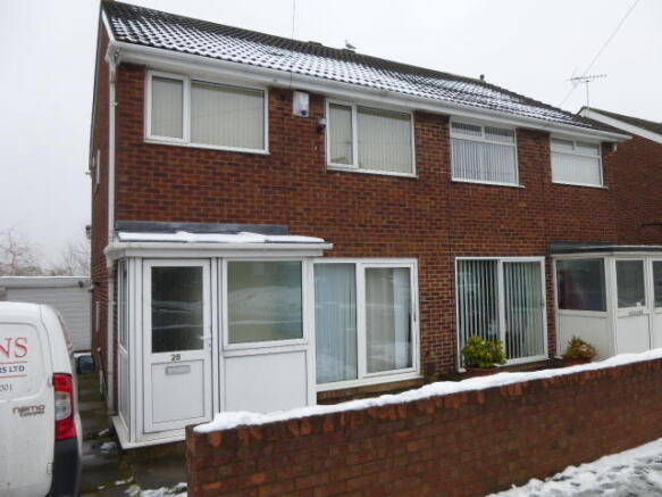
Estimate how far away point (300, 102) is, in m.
7.599
